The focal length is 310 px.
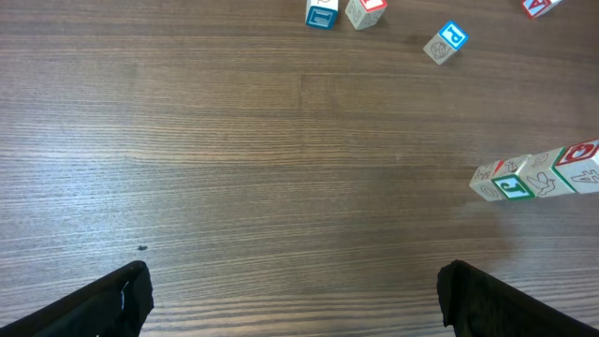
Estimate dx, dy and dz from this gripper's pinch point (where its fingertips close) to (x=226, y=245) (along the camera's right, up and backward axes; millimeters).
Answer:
(-64, -34, -176)

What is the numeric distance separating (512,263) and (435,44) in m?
0.257

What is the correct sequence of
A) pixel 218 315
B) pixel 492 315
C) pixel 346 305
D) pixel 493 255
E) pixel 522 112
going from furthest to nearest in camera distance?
pixel 522 112
pixel 493 255
pixel 346 305
pixel 218 315
pixel 492 315

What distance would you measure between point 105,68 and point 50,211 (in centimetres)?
13.8

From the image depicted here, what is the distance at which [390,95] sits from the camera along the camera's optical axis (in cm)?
34.2

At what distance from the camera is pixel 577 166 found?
0.232m

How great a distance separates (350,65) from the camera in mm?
342

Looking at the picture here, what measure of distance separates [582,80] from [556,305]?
303 mm

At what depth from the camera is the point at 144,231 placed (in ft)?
0.857

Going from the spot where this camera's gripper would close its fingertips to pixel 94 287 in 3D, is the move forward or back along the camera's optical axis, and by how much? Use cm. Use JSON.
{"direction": "back", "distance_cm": 2.2}

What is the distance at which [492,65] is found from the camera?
38.4 centimetres

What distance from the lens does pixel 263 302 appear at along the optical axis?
266 mm

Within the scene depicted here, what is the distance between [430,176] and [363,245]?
0.109 m

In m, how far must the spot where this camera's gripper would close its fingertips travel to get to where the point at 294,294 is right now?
0.194

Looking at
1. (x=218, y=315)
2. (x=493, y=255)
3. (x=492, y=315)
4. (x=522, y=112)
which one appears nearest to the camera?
(x=492, y=315)

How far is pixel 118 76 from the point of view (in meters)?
0.289

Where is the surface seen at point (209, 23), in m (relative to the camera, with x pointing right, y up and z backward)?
(-0.097, 0.155, -0.321)

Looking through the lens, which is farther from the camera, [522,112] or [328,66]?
[522,112]

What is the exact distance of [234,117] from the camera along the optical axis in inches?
11.86

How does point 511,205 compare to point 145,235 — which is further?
point 511,205

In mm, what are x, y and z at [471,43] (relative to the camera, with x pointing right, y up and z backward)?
(220, 162, -386)

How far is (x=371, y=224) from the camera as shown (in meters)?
0.302

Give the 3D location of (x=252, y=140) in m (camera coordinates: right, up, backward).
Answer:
(-0.047, 0.028, -0.299)

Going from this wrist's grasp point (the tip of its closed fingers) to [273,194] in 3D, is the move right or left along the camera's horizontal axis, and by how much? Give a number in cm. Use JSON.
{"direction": "left", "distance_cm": 2.4}

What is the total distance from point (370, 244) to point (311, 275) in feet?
0.215

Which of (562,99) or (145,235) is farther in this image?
(562,99)

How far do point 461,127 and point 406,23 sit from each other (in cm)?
14.5
